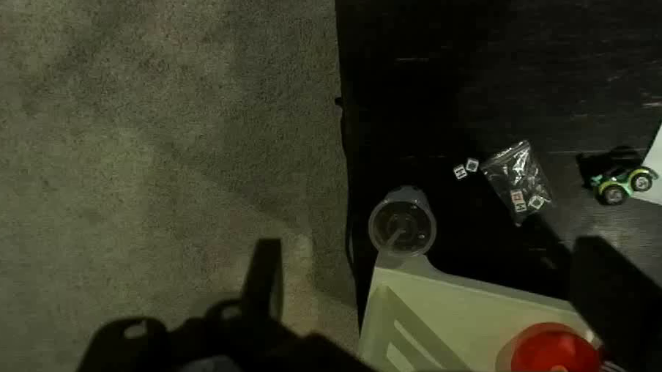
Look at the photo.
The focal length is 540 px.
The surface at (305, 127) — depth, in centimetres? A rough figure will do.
Around 132 centimetres.
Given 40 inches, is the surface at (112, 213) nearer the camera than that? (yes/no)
No.
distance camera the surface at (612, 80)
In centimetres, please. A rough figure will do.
Around 77 centimetres.
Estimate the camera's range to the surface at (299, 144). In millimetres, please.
Around 1338 millimetres.
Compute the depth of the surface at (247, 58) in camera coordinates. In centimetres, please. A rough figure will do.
Around 131 centimetres.
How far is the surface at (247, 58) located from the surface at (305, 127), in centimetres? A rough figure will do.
Around 22 centimetres.
